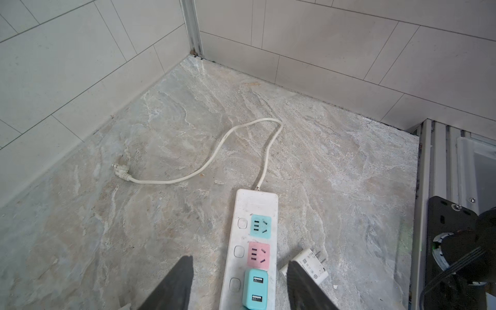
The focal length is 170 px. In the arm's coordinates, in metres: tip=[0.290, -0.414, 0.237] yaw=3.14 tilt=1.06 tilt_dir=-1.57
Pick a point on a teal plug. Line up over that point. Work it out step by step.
Teal plug: pixel (255, 288)
Where the gripper would land: (243, 275)
Gap right in the image ≈ 0.016 m
Gap up in the image ≈ -0.015 m
Image right, in the arm's axes = (cos(yaw), sin(yaw)) = (cos(3.14), sin(3.14)) = (-1.000, 0.002)
Image up, in the arm's axes = (-sin(yaw), cos(yaw)) = (-0.002, -1.000)
Move = gap right × image right + gap up × image up = 0.016 × (-1.000, 0.002) + (-0.015) × (-0.002, -1.000) = (-0.016, 0.015) m
New position = tip + move = (0.290, -0.414) + (-0.016, 0.015) = (0.274, -0.399) m
Length of the move = √((-0.016)² + 0.015²) = 0.022 m
Already lined up (within 0.02 m)? 0.022 ≥ 0.02, so no
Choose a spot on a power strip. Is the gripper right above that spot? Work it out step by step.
Power strip: pixel (254, 227)
Where the gripper would land: (243, 275)
Gap right in the image ≈ 0.019 m
Gap up in the image ≈ 0.064 m
Image right, in the arm's axes = (cos(yaw), sin(yaw)) = (cos(3.14), sin(3.14)) = (-1.000, 0.002)
Image up, in the arm's axes = (-sin(yaw), cos(yaw)) = (-0.002, -1.000)
Move = gap right × image right + gap up × image up = 0.019 × (-1.000, 0.002) + 0.064 × (-0.002, -1.000) = (-0.019, -0.064) m
New position = tip + move = (0.290, -0.414) + (-0.019, -0.064) = (0.271, -0.478) m
Length of the move = √((-0.019)² + (-0.064)²) = 0.067 m
Lined up (within 0.02 m)? 0.067 ≥ 0.02, so no
